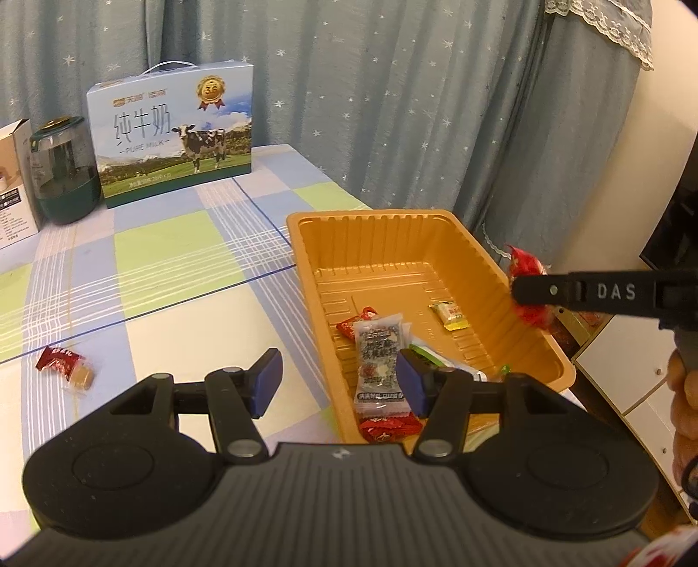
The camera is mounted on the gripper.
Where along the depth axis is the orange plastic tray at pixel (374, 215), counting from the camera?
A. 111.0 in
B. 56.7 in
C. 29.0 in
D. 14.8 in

D. 14.8 in

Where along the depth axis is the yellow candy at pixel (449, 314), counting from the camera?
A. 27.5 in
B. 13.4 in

B. 13.4 in

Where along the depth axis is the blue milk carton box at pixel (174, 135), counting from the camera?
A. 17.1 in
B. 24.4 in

A. 17.1 in

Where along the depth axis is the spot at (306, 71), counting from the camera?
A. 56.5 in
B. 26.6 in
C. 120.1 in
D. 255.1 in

B. 26.6 in

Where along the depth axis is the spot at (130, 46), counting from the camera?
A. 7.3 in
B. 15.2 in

B. 15.2 in

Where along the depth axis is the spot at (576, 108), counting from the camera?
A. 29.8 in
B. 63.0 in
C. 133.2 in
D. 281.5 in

A. 29.8 in

